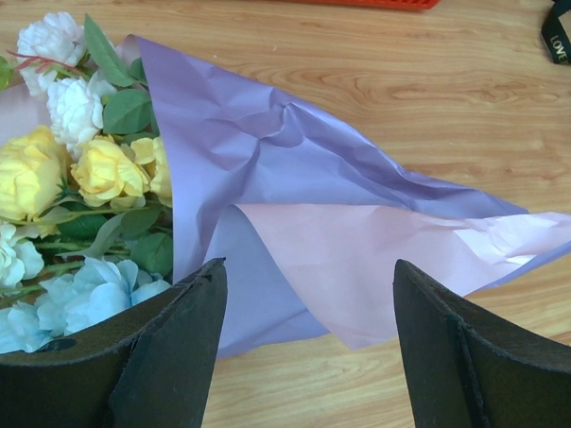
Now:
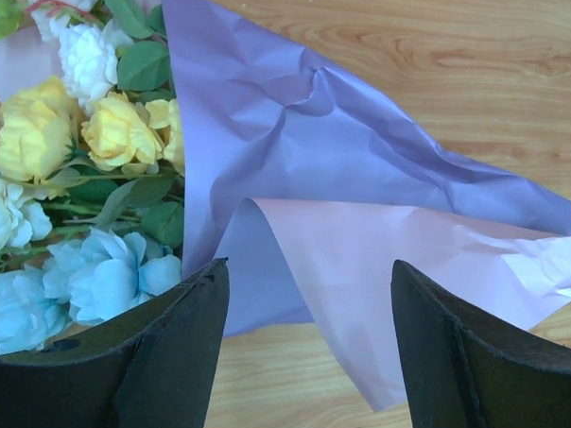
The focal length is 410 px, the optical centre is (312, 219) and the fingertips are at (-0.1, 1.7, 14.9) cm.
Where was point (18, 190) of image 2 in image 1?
[11, 230]
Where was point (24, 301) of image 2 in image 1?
[19, 333]
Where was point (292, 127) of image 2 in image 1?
[267, 157]
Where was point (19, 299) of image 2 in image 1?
[14, 331]
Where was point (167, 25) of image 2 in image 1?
[147, 74]
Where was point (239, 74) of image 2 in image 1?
[215, 114]
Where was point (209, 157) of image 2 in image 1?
[193, 186]
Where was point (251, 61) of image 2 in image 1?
[225, 103]
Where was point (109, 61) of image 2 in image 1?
[95, 108]
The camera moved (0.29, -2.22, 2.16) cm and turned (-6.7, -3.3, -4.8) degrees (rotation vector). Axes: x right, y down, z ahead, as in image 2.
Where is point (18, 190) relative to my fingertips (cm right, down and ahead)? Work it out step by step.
Same point in image 1: (11, 230)
Lens distortion: small
Without the rotation = (11, 230) rotated by (6.7, 3.3, 4.8) degrees = (46, 159)
Parallax in y = 159 - 190 = -31 px
Pixels from centre = 159 - 219 = -60 px
Depth = (focal length * move down - pixels from centre * move ahead) / parallax = (410 * (-2.22) - (-60) * 2.16) / (-31) = (-910.2 - (-129.6)) / (-31) = -780.6 / (-31) = 25.2 cm
Right of the camera ≈ -18.3 cm
Down from the camera ≈ -1.8 cm
Offset = (right, down, depth) - fingertips = (-18.3, -1.8, 25.2) - (-0.1, 1.7, 14.9) = (-18.2, -3.5, 10.3) cm
Between the fingers? no
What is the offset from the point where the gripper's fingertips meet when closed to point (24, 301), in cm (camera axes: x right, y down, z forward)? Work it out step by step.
Same point in image 1: (19, 333)
Lens distortion: small
Without the rotation = (19, 333) rotated by (6.7, 3.3, 4.8) degrees = (53, 257)
Parallax in y = 257 - 301 = -44 px
Pixels from centre = 257 - 219 = 38 px
Depth = (focal length * move down - pixels from centre * move ahead) / parallax = (410 * (-2.22) - 38 * 2.16) / (-44) = (-910.2 - 82.08) / (-44) = -992.28 / (-44) = 22.6 cm
Right of the camera ≈ -16.2 cm
Down from the camera ≈ 4.6 cm
Offset = (right, down, depth) - fingertips = (-16.2, 4.6, 22.6) - (-0.1, 1.7, 14.9) = (-16.1, 2.9, 7.7) cm
Between the fingers? no
